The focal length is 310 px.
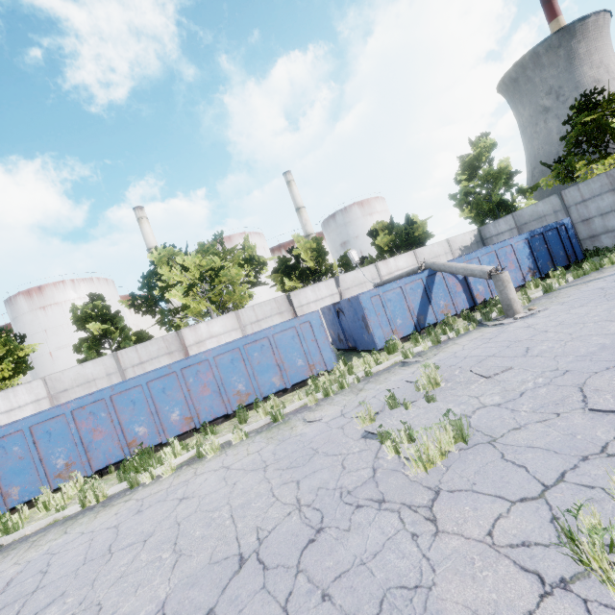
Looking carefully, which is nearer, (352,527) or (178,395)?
(352,527)

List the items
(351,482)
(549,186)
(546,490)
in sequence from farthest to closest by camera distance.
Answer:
(549,186)
(351,482)
(546,490)

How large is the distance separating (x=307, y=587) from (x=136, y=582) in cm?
243

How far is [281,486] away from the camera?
4766 mm

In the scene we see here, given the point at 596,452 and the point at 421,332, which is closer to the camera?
the point at 596,452

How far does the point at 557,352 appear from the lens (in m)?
5.94

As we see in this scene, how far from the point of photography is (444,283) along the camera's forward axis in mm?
12250

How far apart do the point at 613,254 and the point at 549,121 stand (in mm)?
93632

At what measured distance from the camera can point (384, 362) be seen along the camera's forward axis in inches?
364

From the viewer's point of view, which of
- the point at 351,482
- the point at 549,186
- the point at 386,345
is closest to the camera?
the point at 351,482

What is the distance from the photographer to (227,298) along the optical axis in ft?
66.3

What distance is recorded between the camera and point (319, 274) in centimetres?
1894

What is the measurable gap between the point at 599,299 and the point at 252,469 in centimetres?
977

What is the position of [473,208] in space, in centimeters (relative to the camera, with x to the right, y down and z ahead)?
(1246, -747, 2311)

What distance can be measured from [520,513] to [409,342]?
28.7ft

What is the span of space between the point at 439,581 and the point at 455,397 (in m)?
3.57

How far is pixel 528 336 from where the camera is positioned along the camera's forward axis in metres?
7.39

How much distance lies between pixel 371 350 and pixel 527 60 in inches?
4198

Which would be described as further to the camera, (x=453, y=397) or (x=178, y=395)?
(x=178, y=395)

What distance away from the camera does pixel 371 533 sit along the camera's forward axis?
3.22 metres

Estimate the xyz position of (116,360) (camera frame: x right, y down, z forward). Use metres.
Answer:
(-9.25, 2.59, 14.91)

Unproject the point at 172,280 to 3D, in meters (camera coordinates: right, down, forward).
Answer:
(-9.01, -1.83, 20.53)

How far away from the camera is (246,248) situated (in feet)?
68.9
